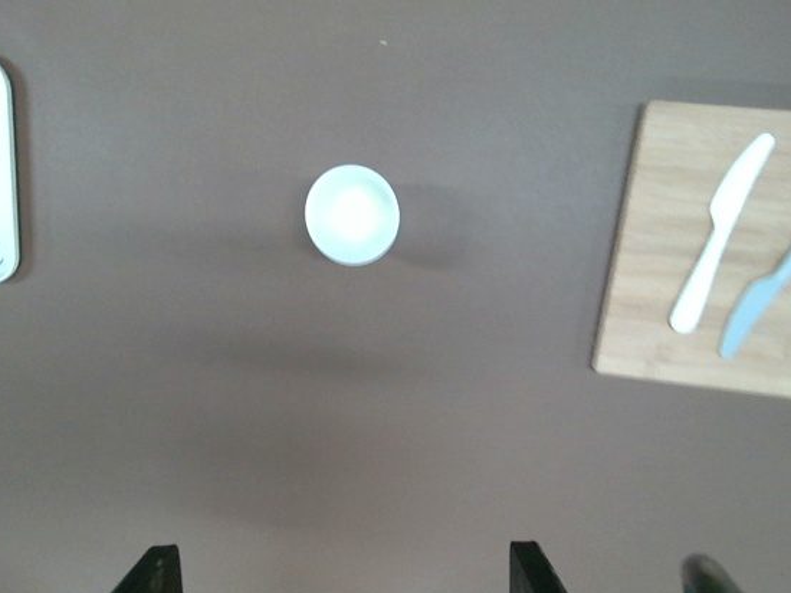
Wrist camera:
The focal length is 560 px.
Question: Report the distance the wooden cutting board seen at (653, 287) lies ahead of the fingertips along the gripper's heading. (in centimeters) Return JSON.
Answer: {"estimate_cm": 34.2}

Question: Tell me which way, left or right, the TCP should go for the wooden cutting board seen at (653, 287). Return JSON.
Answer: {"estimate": "right"}

